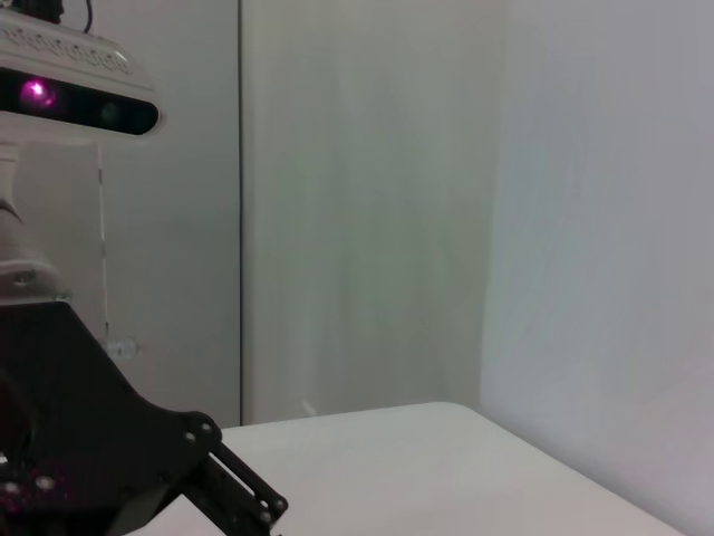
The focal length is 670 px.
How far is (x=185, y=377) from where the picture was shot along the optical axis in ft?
5.742

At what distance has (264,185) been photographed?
1.548 meters

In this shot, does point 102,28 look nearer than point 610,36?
No

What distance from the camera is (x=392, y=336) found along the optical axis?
1131 mm

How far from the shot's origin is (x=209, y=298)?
5.573ft

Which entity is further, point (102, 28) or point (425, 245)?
point (102, 28)

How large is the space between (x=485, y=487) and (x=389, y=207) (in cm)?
62.9

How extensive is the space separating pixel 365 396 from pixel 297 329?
0.298 m

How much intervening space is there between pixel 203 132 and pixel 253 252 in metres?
0.308

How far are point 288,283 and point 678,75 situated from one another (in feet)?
3.606

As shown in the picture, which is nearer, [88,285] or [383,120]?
[383,120]

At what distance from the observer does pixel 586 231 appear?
0.552m

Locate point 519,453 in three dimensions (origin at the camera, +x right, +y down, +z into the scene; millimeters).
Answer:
(138, 163, 605)

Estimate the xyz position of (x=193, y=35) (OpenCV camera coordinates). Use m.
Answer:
(-0.393, -0.540, 1.563)

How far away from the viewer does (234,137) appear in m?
1.622

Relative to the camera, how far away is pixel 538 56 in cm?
58.6

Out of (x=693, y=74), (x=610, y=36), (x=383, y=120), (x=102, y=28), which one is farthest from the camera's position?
(x=102, y=28)

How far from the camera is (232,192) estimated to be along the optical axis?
64.81 inches

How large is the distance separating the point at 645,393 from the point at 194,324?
4.466 feet

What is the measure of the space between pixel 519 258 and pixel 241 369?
1.269m

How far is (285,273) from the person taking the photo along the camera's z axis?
1.499 meters

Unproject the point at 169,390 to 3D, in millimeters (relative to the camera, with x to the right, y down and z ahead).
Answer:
(-505, 309, 1751)

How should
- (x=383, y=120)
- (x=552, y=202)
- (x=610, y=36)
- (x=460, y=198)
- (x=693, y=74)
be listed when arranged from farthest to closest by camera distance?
1. (x=383, y=120)
2. (x=460, y=198)
3. (x=552, y=202)
4. (x=610, y=36)
5. (x=693, y=74)
